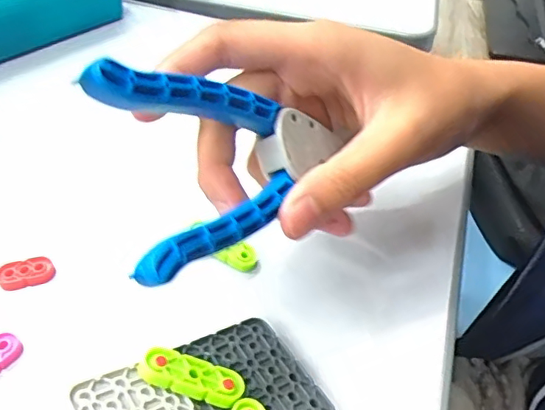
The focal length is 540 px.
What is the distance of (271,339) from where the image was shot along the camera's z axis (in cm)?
22.7

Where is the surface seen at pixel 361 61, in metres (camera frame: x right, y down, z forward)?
(0.035, -0.056, 0.212)

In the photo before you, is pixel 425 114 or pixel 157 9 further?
pixel 157 9

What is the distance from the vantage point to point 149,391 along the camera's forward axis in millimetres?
189

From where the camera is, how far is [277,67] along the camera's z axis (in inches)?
8.51

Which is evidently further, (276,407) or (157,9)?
(157,9)

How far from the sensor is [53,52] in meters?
0.390

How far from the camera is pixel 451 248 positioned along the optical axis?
278 mm

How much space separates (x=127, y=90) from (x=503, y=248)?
1.721 ft

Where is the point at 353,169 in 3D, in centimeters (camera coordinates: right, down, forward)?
(3.0, -1.3, 20.4)

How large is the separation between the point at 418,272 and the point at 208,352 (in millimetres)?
114

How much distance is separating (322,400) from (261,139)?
0.346 feet

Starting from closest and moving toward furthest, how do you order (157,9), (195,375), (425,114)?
1. (195,375)
2. (425,114)
3. (157,9)

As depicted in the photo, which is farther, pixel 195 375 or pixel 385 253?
pixel 385 253

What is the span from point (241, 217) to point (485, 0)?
1927mm

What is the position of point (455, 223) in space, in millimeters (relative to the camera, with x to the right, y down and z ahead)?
(97, 10, 289)

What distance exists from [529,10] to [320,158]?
1.821 m

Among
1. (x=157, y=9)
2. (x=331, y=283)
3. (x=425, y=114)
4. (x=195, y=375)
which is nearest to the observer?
(x=195, y=375)

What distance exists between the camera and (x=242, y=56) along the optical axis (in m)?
0.210

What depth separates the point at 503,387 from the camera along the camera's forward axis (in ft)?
1.239

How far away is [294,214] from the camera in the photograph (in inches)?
7.90

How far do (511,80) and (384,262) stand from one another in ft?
0.344

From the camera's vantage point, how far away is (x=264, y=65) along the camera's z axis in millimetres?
216
